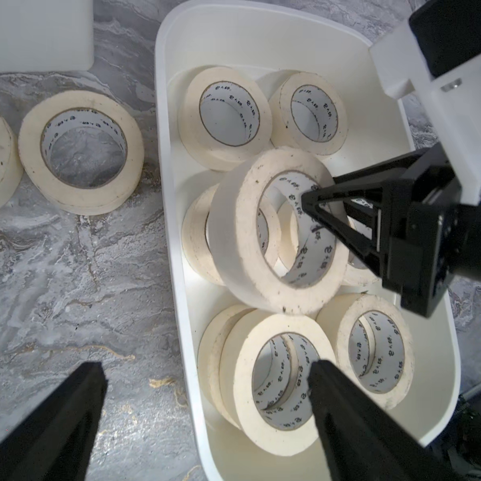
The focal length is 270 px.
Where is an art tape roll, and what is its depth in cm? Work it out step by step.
Location: (225, 114)
Edges: (181, 139), (263, 94)
Size in pixels = sqrt((263 - 181)^2 + (139 - 94)^2) = 94 px
Actual size: about 12.0 cm
Distance from the camera = focal length * actual size / size in pixels = 270 * 12.0 / 94 = 34.5 cm
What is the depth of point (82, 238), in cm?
28.6
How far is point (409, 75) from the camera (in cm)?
14.3
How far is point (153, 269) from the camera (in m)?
0.304
